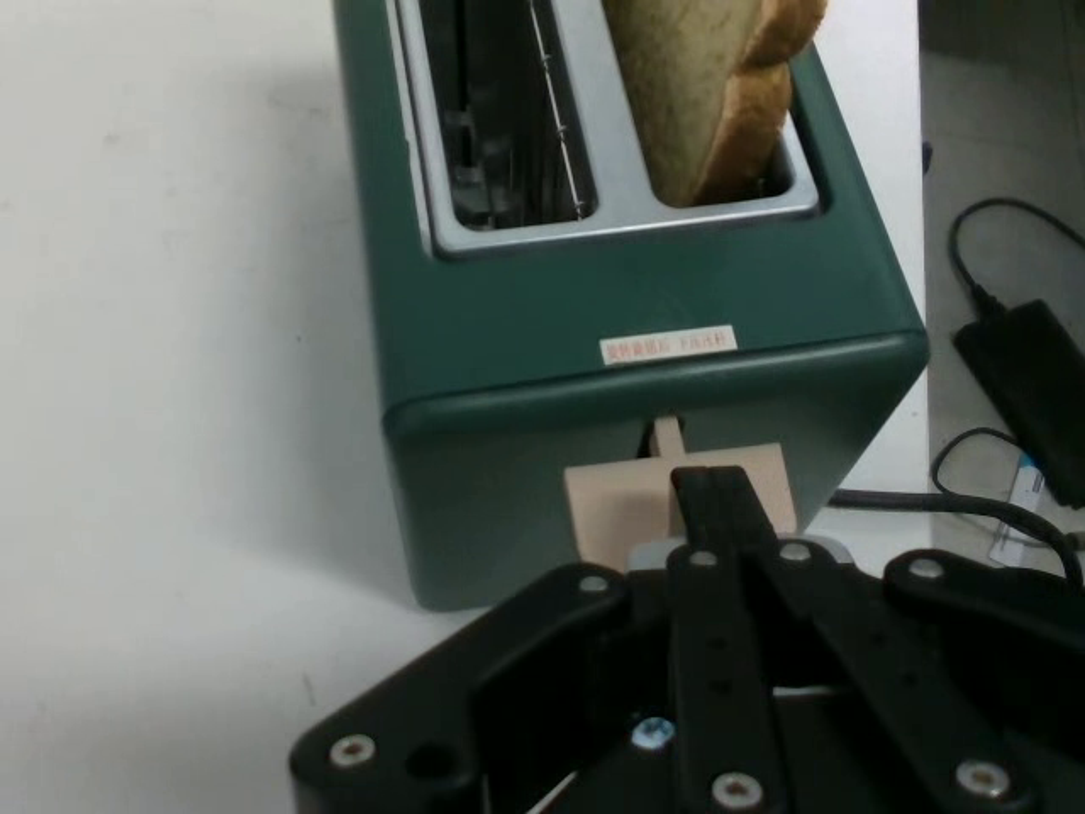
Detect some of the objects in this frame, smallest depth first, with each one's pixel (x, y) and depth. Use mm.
- green toaster: [536, 306], 231 mm
- bread slice: [707, 82], 259 mm
- black power adapter: [1026, 362], 1055 mm

